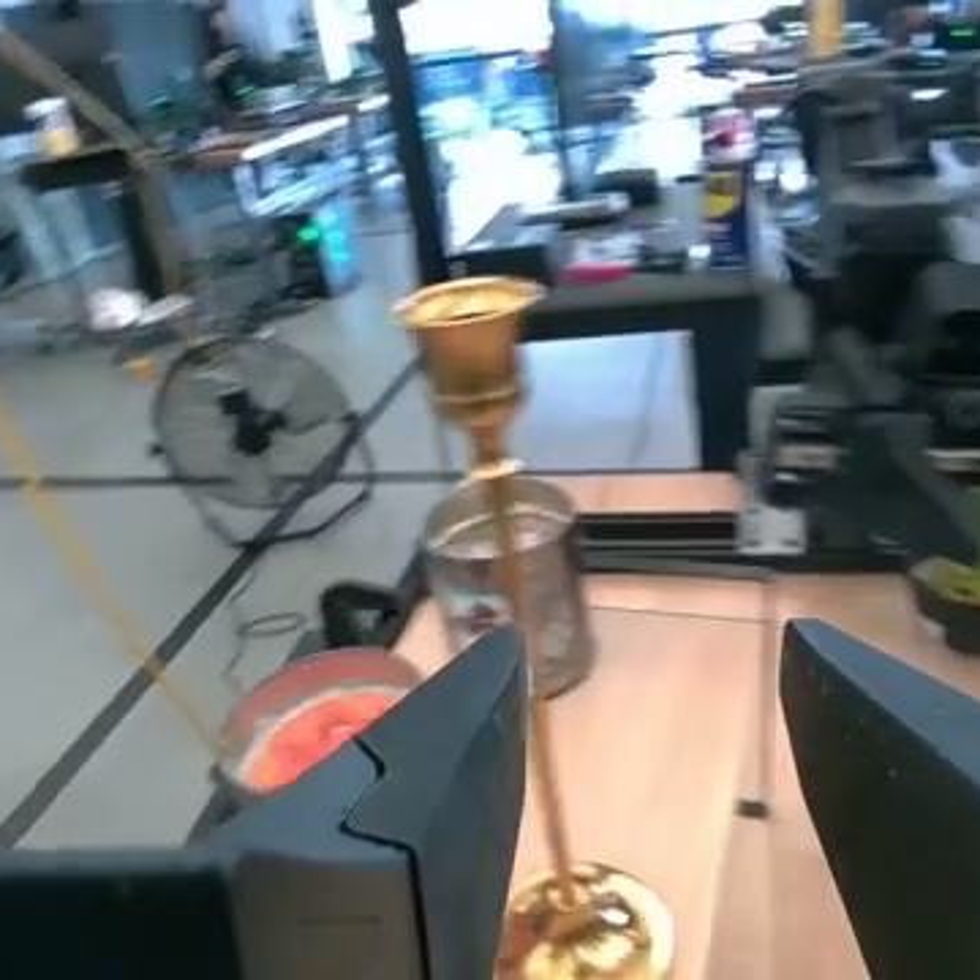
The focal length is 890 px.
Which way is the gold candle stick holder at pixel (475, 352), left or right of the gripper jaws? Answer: left
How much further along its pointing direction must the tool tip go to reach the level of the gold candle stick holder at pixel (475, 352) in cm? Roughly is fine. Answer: 11
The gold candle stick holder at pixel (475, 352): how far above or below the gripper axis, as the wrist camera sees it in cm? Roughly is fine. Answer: up: 2
